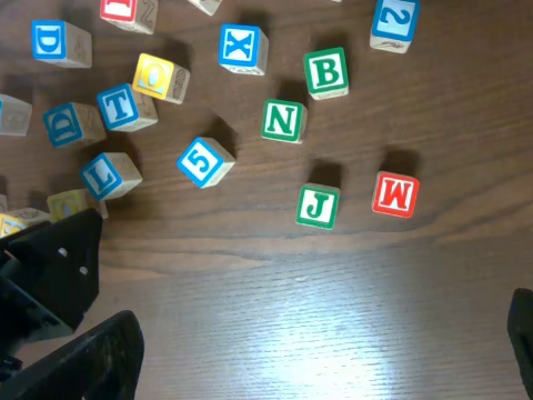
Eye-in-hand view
Question: Measuring in pixels up from the bottom edge of the photo, is the yellow cube seen at (17, 220) at a greater height than the green-topped cube seen at (285, 112)?
A. yes B. no
Answer: B.

Question: In a horizontally flipped copy of this image, which side of the green picture cube seen at (324, 62) would the blue-faced cube seen at (243, 50) be on, left or right?
A. left B. right
Answer: B.

Question: To carry something from the green-topped cube seen at (285, 112) over to the yellow cube seen at (17, 220), which direction in the camera image does the arm travel, right or left?
A. left B. right
Answer: A.

Question: To move the yellow cube seen at (17, 220) toward the frame edge it is already nearest, should the wrist yaw right or left?
A. right B. left
Answer: A.

Question: Rotate this image 180 degrees: would the yellow cube seen at (17, 220) then appear higher than the green-topped cube seen at (285, 112)?
A. no B. yes
Answer: B.

